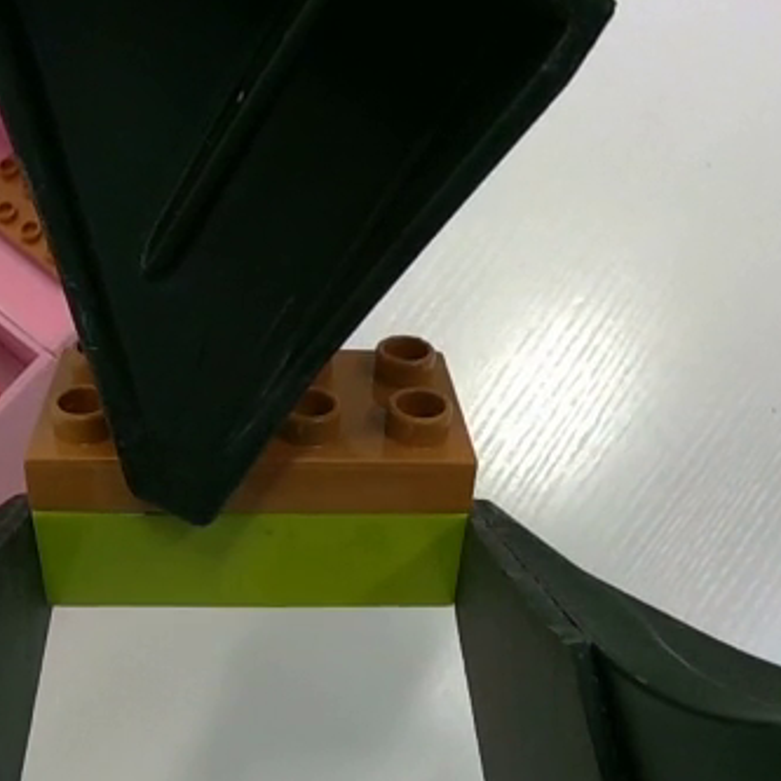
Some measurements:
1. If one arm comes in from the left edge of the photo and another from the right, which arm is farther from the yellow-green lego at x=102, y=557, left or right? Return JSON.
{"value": "right"}
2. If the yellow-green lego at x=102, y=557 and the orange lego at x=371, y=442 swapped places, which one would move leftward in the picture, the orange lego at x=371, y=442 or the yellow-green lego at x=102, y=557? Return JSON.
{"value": "the orange lego"}
